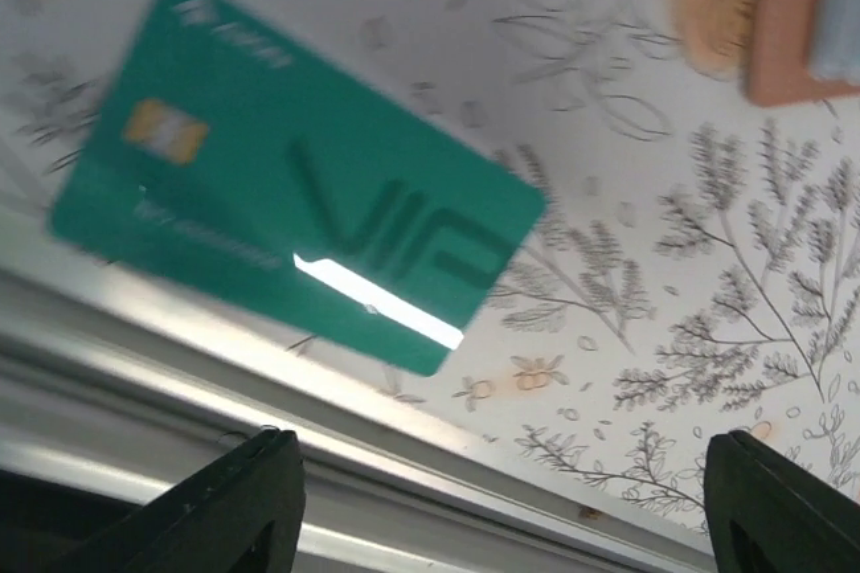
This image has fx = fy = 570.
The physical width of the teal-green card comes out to 5.3 cm.
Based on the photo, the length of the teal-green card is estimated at 8.4 cm.
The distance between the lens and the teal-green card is 11.2 cm.
